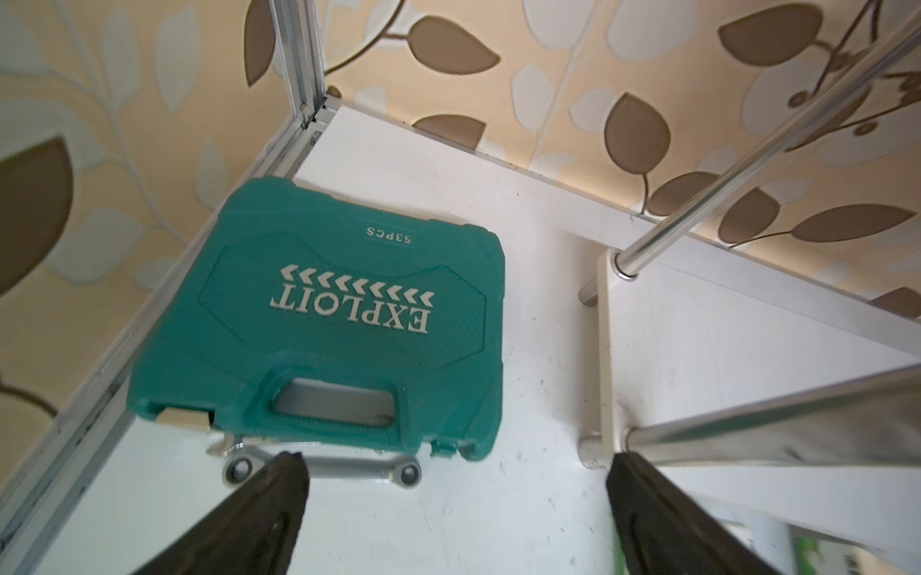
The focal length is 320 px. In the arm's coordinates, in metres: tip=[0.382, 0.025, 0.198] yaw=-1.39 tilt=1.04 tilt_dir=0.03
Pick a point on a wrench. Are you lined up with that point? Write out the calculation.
Wrench: at (398, 470)
Going straight down, the gripper lands at: (399, 487)
Offset right in the picture ≈ -0.002 m
Offset up in the picture ≈ 0.011 m
Picture right, in the arm's axes = (cos(yaw), sin(yaw)) = (cos(-1.39), sin(-1.39)) = (0.180, -0.984)
Picture up, in the arm's axes = (-sin(yaw), cos(yaw)) = (0.984, 0.180)
Move = offset right × picture right + offset up × picture up = -0.002 × (0.180, -0.984) + 0.011 × (0.984, 0.180) = (0.010, 0.004) m
Target = tip + move = (0.382, 0.025) + (0.010, 0.004) = (0.392, 0.029) m
Length of the move = √(0.010² + 0.004²) = 0.011 m
Lined up (within 0.02 m)? 0.011 < 0.02, so yes
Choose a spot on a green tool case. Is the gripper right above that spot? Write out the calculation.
Green tool case: at (327, 290)
Going straight down, the gripper lands at: (399, 487)
Offset right in the picture ≈ -0.071 m
Offset up in the picture ≈ 0.121 m
Picture right, in the arm's axes = (cos(yaw), sin(yaw)) = (cos(-1.39), sin(-1.39)) = (0.180, -0.984)
Picture up, in the arm's axes = (-sin(yaw), cos(yaw)) = (0.984, 0.180)
Move = offset right × picture right + offset up × picture up = -0.071 × (0.180, -0.984) + 0.121 × (0.984, 0.180) = (0.106, 0.092) m
Target = tip + move = (0.382, 0.025) + (0.106, 0.092) = (0.488, 0.117) m
Length of the move = √(0.106² + 0.092²) = 0.140 m
Lined up (within 0.02 m)? 0.140 ≥ 0.02, so no
